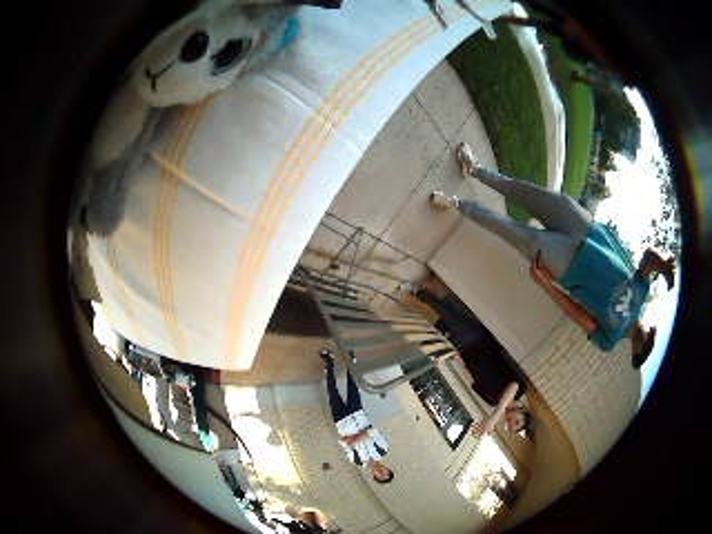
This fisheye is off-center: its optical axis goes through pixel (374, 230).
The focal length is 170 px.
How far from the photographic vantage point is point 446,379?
4.02 m

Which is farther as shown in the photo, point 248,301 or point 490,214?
point 490,214

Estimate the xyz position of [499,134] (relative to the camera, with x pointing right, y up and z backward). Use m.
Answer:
(1.142, 1.003, -1.082)

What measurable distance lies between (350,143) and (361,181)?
0.84 metres

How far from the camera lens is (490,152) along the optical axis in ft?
3.81

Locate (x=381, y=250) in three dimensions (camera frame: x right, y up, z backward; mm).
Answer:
(66, -33, -1235)

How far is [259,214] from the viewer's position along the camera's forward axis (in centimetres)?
8.3

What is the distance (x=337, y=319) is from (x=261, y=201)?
0.835ft

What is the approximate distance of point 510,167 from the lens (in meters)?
1.40

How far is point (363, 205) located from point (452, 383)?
5895 millimetres

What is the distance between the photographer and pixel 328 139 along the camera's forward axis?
0.08m

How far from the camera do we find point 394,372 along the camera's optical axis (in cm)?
326.7

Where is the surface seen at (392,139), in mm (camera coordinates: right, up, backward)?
(108, 576, -802)

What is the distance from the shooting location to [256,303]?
0.11m

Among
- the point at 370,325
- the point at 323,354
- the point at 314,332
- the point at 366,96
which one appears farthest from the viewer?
the point at 323,354

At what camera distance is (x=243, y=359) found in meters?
0.14

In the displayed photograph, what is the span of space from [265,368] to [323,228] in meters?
2.02

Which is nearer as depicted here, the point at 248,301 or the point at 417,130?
the point at 248,301

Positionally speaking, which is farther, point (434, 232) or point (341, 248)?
point (434, 232)

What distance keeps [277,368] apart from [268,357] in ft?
1.30

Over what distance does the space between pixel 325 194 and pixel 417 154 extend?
3.347ft

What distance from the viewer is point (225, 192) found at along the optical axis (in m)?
0.07

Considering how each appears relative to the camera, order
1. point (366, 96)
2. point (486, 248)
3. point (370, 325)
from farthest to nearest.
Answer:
point (486, 248), point (370, 325), point (366, 96)
